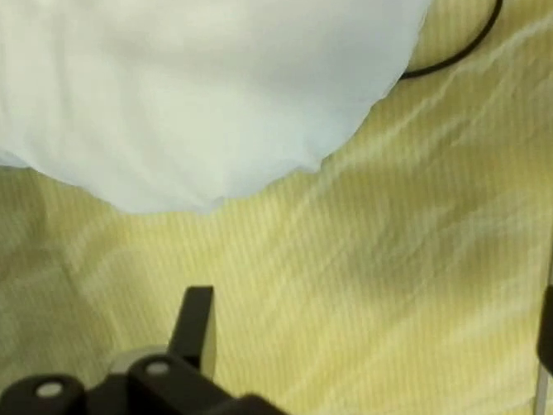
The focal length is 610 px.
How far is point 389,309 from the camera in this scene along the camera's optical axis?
1.840ft

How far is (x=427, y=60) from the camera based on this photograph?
1.650 feet

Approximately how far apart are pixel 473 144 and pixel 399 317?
0.559 feet

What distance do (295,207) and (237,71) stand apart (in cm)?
20.8

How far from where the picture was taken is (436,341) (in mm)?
563

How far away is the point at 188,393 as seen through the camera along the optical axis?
106 mm

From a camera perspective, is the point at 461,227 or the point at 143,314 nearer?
the point at 461,227

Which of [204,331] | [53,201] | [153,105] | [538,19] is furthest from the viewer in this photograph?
[53,201]

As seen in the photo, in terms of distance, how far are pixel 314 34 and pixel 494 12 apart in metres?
0.213

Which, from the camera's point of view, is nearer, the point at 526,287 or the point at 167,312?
the point at 526,287

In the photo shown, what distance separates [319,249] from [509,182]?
0.561ft

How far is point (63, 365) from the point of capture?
26.32 inches

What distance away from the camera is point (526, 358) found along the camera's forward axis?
0.560 meters

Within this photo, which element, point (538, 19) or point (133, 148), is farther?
point (538, 19)

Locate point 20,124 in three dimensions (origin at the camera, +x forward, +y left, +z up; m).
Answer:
(0.387, 0.164, 0.053)

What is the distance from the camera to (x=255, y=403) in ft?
0.315

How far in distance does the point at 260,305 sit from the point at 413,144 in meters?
0.208

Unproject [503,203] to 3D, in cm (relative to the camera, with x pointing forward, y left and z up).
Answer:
(51.6, -19.2, 0.3)

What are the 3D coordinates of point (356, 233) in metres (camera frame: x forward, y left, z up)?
(0.542, -0.071, -0.024)

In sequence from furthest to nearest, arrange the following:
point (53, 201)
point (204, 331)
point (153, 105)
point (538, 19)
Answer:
point (53, 201), point (538, 19), point (153, 105), point (204, 331)

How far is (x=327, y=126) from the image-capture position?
387 mm

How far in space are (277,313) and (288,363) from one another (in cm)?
5.7

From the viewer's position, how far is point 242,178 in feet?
1.349
